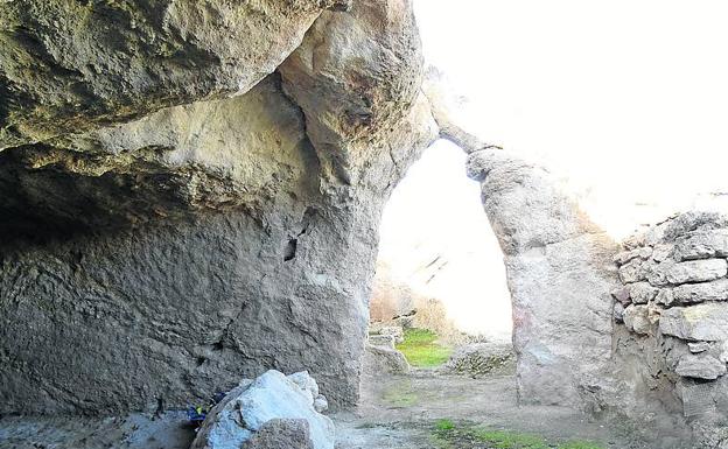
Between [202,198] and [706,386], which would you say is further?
[202,198]

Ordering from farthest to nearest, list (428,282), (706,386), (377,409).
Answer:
(428,282)
(377,409)
(706,386)

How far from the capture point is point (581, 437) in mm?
3725

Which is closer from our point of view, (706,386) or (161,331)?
(706,386)

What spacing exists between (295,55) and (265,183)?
91 cm

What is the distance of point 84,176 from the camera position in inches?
125

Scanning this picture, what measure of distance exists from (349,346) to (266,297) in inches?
26.0

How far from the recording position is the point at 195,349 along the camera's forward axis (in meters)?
3.89

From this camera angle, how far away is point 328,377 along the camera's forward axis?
410 centimetres

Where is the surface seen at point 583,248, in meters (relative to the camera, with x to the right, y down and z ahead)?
(1.68, 0.19, 4.71)

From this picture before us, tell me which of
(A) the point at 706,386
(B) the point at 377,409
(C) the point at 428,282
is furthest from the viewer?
(C) the point at 428,282

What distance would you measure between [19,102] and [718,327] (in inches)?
122

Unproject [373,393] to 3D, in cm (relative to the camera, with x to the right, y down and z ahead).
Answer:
(9, 159, 578)

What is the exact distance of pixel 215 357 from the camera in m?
3.93

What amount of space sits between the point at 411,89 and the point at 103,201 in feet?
5.99

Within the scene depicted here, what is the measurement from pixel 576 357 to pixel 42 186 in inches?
144

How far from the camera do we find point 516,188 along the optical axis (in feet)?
16.9

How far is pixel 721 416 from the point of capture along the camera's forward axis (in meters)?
2.92

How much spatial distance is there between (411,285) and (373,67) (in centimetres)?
1009

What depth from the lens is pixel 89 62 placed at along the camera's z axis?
5.93ft

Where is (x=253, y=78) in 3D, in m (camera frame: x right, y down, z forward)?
(-0.40, -0.53, 2.23)

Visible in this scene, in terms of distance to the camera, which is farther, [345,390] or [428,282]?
[428,282]

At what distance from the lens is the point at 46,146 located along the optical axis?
8.33 ft
